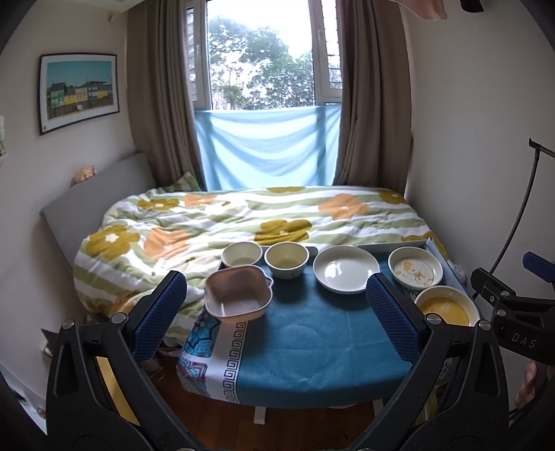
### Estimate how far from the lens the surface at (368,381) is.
293 millimeters or so.

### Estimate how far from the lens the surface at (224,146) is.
1648 millimeters or so.

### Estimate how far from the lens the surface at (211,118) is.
1566 millimeters or so.

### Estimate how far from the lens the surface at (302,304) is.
506 millimeters or so.

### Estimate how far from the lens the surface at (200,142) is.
1633 millimeters or so.

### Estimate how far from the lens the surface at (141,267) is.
802 millimeters or so.

